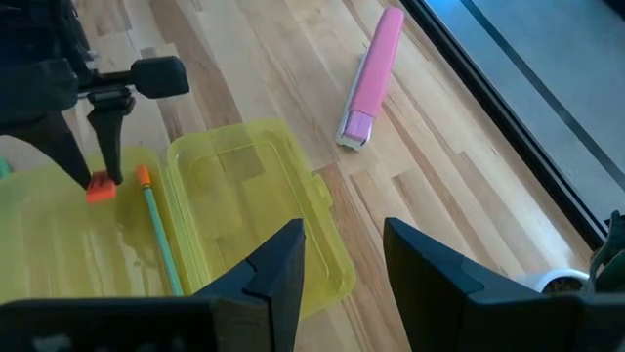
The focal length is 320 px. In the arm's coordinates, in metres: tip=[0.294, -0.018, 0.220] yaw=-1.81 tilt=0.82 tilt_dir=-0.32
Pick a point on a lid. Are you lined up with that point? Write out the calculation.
Lid: at (256, 197)
Where the gripper would land if lowered straight down: (308, 296)
Offset right in the image ≈ -0.061 m
Offset up in the image ≈ 0.105 m
Image right, in the arm's axes = (cos(yaw), sin(yaw)) = (cos(-1.81), sin(-1.81)) = (-0.237, -0.972)
Image up, in the arm's axes = (-sin(yaw), cos(yaw)) = (0.972, -0.237)
Move = offset right · image right + offset up · image up = -0.061 · (-0.237, -0.972) + 0.105 · (0.972, -0.237) = (0.117, 0.034) m
Target = tip + move = (0.294, -0.018) + (0.117, 0.034) = (0.411, 0.016) m
Distance to move = √(0.117² + 0.034²) = 0.122 m
Lined up (within 0.02 m)? 0.122 ≥ 0.02, so no
